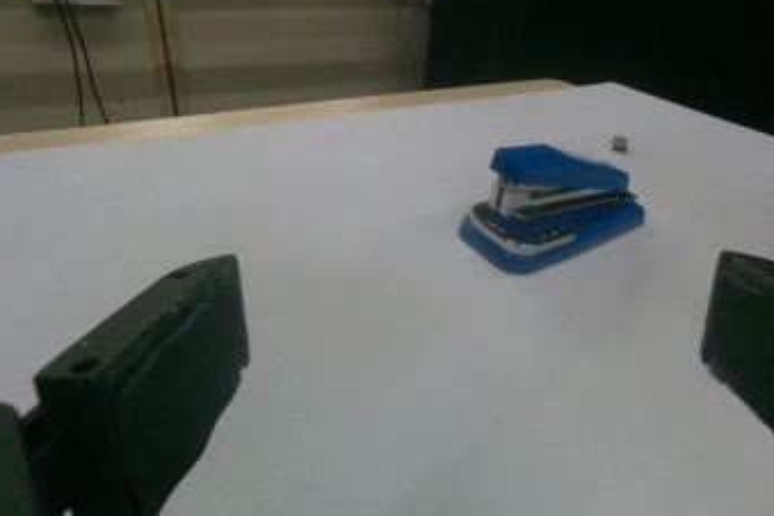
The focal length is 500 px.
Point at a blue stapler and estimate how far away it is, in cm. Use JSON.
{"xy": [560, 206], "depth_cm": 29.9}
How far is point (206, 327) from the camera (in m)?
0.076
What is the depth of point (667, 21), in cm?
100.4
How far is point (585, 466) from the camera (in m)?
0.183
